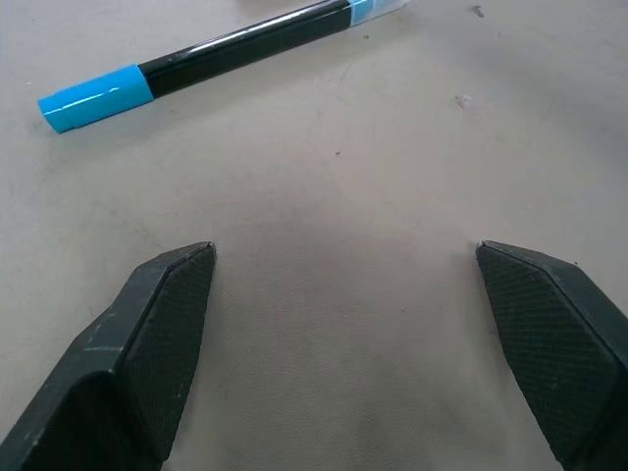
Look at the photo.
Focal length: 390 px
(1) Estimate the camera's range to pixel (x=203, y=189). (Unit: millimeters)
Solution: 113 mm
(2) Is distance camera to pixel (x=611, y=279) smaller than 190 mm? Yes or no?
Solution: yes
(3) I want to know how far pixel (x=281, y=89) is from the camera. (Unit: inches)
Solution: 5.2 in
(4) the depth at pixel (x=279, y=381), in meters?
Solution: 0.088 m
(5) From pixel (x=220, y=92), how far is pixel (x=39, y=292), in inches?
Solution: 3.2 in
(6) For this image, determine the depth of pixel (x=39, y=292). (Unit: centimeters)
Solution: 9.6 cm
